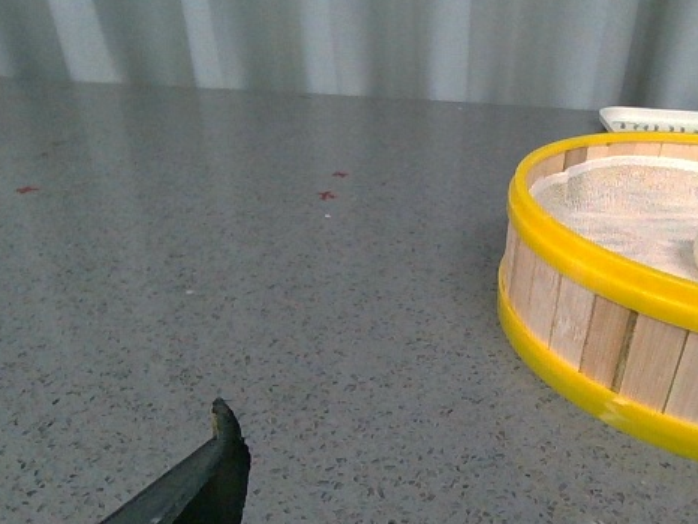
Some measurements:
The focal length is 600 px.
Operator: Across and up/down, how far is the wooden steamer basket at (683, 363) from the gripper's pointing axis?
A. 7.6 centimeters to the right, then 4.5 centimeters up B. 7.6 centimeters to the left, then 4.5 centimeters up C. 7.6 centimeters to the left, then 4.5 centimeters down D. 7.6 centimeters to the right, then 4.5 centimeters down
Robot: D. 7.6 centimeters to the right, then 4.5 centimeters down
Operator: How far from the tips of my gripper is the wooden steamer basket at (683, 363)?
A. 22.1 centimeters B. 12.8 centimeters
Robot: B. 12.8 centimeters
